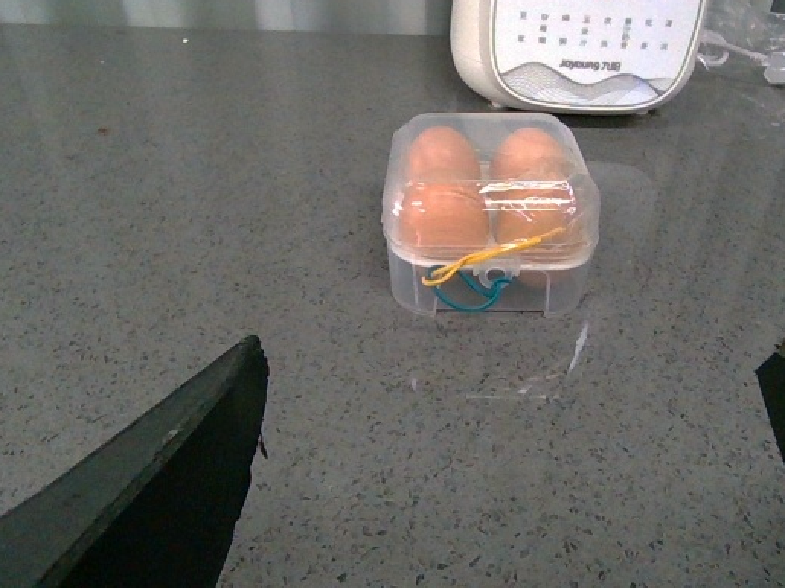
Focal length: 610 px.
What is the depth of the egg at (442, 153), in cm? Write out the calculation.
Physical size ≈ 3.5 cm
Endpoints: (407, 153), (476, 153)
Apparent size = 476 - 407 = 69 px
Depth = focal length × physical size / apparent size = 610 × 3.5 / 69 = 30.9 cm
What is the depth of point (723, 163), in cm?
45.3
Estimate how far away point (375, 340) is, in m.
0.275
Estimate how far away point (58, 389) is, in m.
0.243
